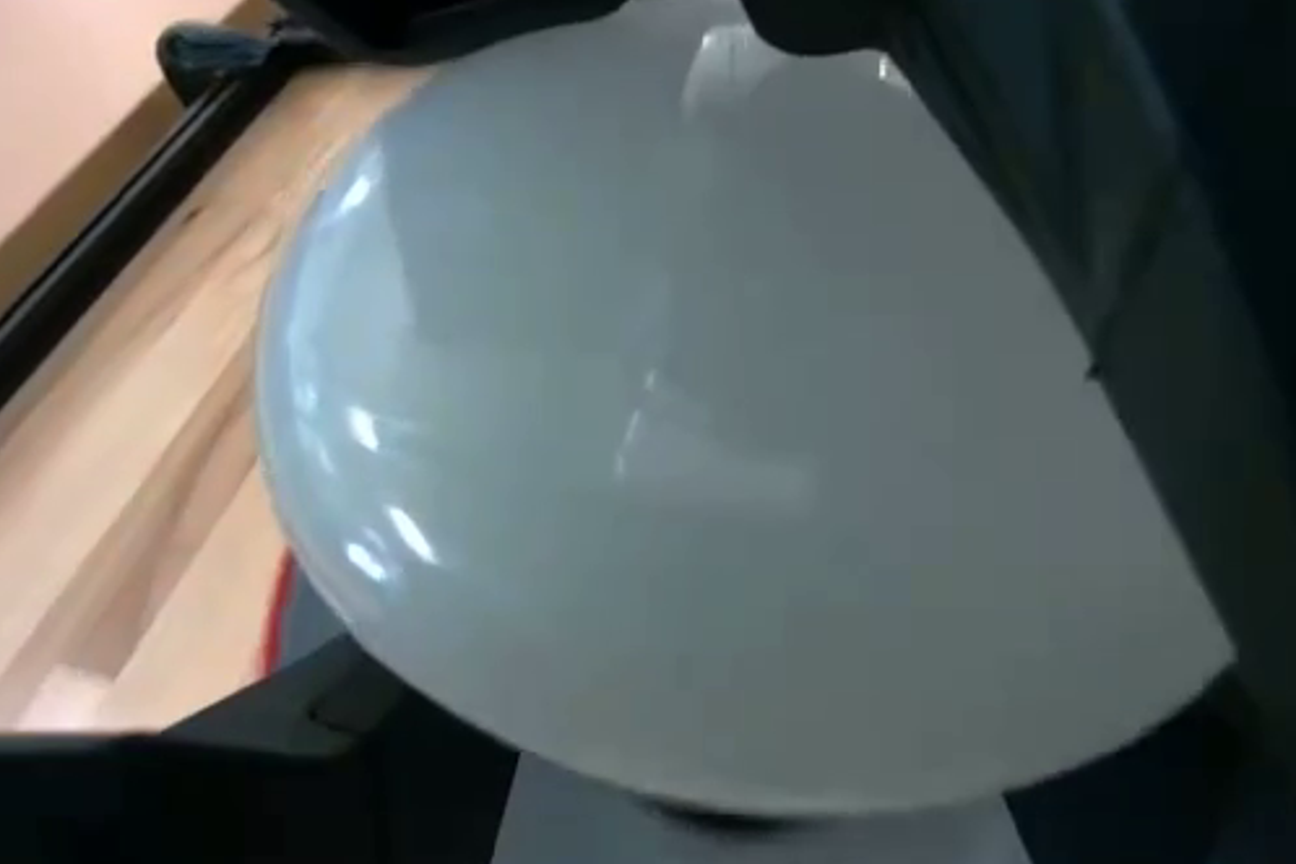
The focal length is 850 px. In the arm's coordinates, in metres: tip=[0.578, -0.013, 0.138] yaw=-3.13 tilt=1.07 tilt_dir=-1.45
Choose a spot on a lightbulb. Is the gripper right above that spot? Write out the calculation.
Lightbulb: pixel (714, 435)
Going straight down, the gripper lands at: (746, 562)
Gap right in the image ~ 0.003 m
Gap up in the image ~ -0.017 m (measured in the arm's xy plane; from this camera angle, the point appears above the landing spot)
Image right, in the arm's axes = (cos(yaw), sin(yaw)) = (cos(-3.13), sin(-3.13)) = (-1.000, -0.012)
Image up, in the arm's axes = (-sin(yaw), cos(yaw)) = (0.012, -1.000)
Move = gap right * image right + gap up * image up = 0.003 * (-1.000, -0.012) + (-0.017) * (0.012, -1.000) = (-0.003, 0.017) m
Goal = tip + move = (0.578, -0.013) + (-0.003, 0.017) = (0.575, 0.004) m
Length of the move = sqrt((-0.003)**2 + 0.017**2) = 0.017 m
Lined up (within 0.02 m)? 0.017 < 0.02, so yes
